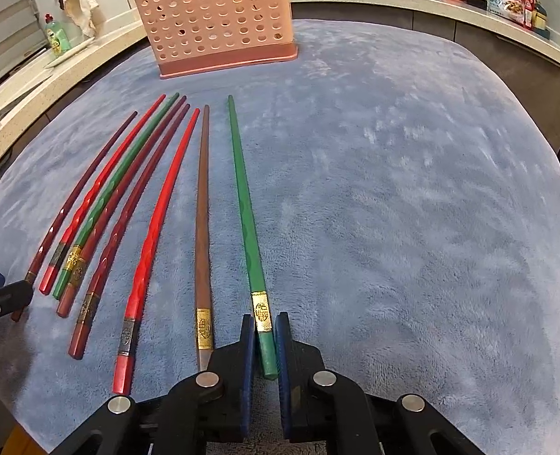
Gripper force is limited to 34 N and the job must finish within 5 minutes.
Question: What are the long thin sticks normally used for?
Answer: Eating

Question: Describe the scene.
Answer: Several chopsticks in red, green and brown shades are laid out on a mottled blue-grey surface. A pinkish perforated container stands behind them, and black gripper fingers reach in from the bottom edge. Light-coloured counters with a few items are partly visible in the background.

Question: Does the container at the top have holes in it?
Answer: Yes, its side is covered in small holes.

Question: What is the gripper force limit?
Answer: 34 N

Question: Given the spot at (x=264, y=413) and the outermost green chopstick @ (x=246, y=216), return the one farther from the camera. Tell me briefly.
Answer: The more distant is the outermost green chopstick @ (x=246, y=216).

